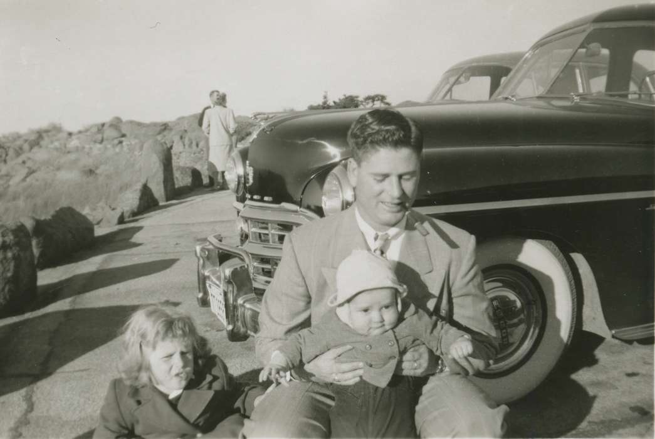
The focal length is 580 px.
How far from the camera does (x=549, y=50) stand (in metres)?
4.23

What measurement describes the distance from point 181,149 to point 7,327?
15.5m

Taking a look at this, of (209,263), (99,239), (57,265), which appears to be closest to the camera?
(209,263)

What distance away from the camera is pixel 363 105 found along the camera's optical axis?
4.62 m

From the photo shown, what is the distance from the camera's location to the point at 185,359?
2.32 m

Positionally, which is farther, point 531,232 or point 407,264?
point 531,232

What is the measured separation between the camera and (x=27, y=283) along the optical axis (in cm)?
472

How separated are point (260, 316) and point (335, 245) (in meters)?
0.43

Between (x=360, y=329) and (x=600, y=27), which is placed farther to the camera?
(x=600, y=27)

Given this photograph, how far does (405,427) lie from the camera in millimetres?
1959

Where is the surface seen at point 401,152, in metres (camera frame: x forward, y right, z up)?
(2.13, 0.27, 0.25)

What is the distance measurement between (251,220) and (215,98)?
6.42 m

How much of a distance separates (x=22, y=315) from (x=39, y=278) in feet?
3.88

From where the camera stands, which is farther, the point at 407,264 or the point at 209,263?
the point at 209,263

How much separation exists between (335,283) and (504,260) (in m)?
1.14

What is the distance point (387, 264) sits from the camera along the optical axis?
200cm

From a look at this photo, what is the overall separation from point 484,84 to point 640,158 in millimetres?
2582

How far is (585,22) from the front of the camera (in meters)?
3.99

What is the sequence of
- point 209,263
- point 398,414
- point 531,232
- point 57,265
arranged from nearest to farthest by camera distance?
1. point 398,414
2. point 531,232
3. point 209,263
4. point 57,265

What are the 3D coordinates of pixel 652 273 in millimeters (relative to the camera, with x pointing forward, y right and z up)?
(3096, 1731, -289)

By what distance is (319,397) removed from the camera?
7.03 feet

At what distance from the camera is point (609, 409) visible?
115 inches

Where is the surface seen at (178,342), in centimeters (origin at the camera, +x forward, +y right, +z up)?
(230, -59, -49)
